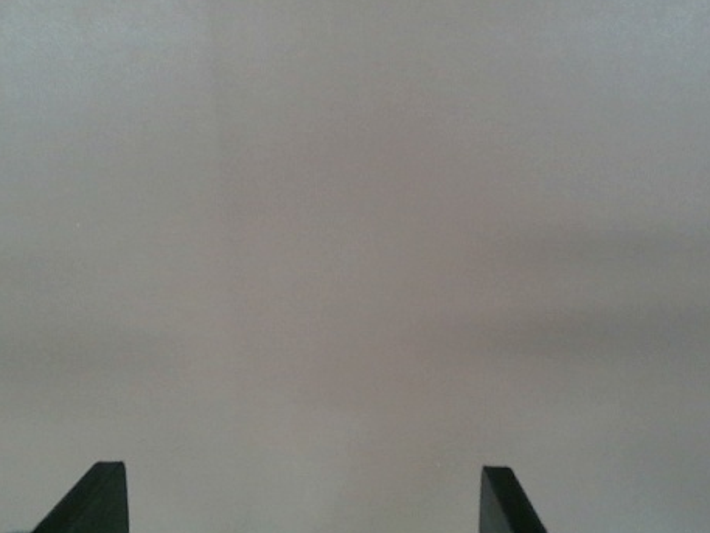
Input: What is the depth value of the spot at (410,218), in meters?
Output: 0.560 meters
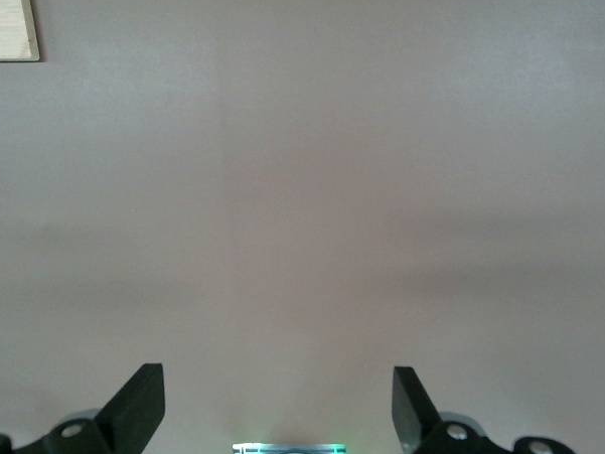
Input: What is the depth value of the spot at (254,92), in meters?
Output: 0.526 meters
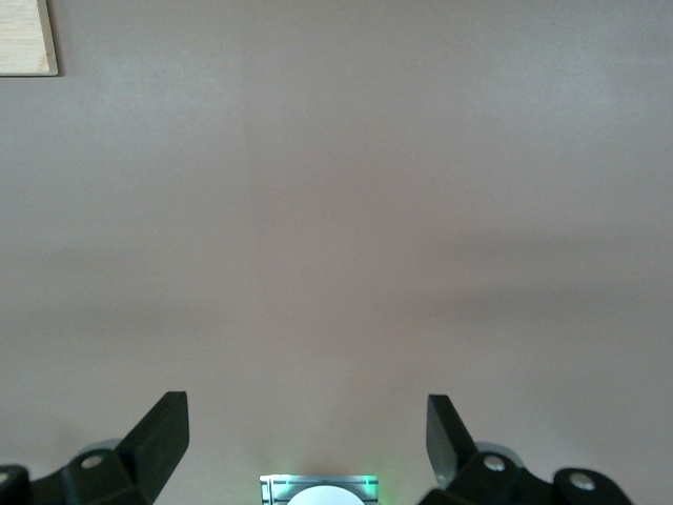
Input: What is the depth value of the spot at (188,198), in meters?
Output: 0.555 meters
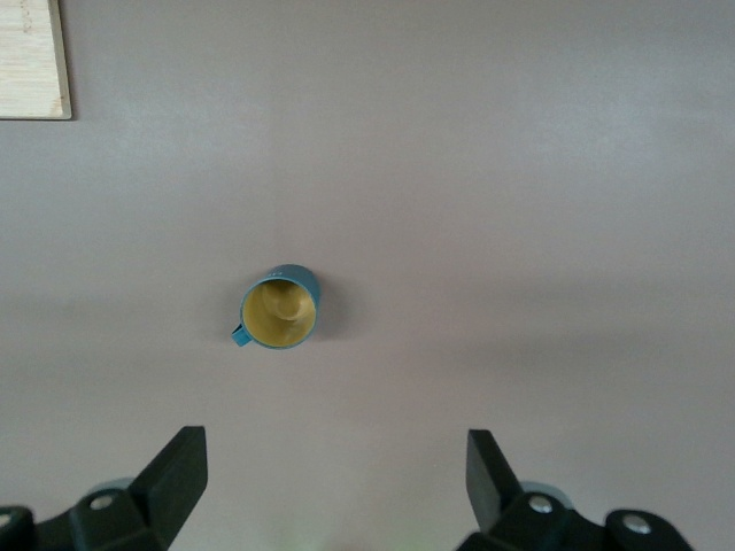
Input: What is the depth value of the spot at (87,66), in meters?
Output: 0.512 meters
